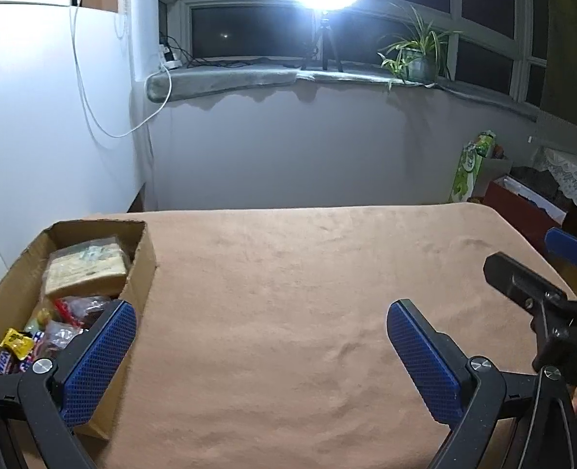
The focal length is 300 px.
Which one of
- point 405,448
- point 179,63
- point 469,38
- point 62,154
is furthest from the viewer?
point 469,38

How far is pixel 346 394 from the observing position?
242mm

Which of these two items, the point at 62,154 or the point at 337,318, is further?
the point at 62,154

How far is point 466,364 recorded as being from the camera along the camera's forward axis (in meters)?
0.069

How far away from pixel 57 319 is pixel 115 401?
118 mm

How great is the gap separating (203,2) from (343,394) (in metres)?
1.637

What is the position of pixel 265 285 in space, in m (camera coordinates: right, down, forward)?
(-0.027, 0.062, 0.355)

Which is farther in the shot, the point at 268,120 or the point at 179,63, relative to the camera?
the point at 179,63

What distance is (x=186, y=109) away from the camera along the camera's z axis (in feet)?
2.477

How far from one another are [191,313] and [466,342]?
0.316m

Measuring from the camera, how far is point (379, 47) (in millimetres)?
1383

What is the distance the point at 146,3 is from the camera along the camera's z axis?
0.656 meters

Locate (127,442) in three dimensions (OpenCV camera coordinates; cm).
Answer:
(-12.8, 17.8, 17.7)

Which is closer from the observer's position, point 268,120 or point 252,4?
point 268,120

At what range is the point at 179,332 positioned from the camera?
285 millimetres

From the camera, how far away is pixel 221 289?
344mm

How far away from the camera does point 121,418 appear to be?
7.66 inches

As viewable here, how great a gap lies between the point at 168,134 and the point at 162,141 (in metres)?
0.032

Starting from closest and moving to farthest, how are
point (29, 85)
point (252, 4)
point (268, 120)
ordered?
point (29, 85) → point (268, 120) → point (252, 4)

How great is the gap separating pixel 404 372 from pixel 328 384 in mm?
79

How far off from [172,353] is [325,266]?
0.219 meters

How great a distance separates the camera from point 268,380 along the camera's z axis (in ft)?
0.827

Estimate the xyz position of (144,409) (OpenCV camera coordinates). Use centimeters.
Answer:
(-12.2, 15.8, 20.7)
